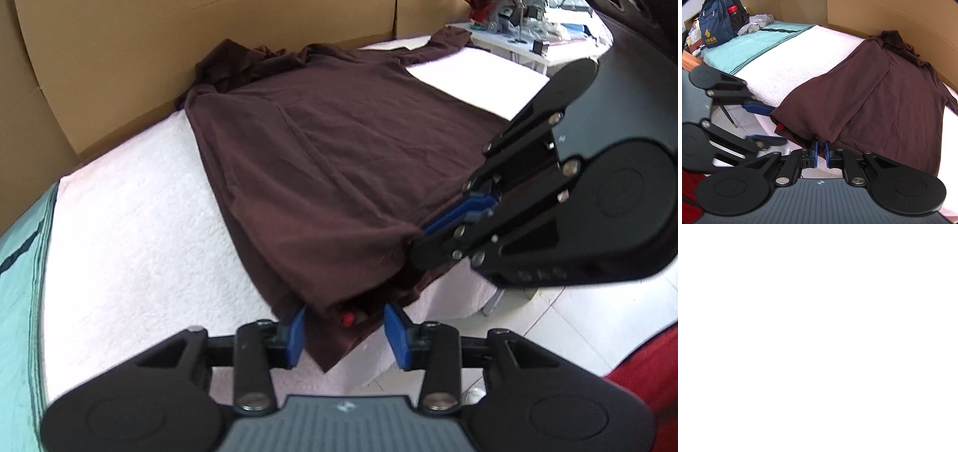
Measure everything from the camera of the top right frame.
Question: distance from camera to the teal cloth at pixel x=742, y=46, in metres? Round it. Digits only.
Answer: 0.41

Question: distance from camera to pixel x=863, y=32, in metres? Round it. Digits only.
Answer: 0.40

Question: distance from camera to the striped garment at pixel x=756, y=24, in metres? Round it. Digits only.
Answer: 0.50

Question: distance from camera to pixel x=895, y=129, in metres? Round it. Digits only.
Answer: 0.21

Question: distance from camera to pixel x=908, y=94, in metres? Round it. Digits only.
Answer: 0.26

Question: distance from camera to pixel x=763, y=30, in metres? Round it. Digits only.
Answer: 0.52

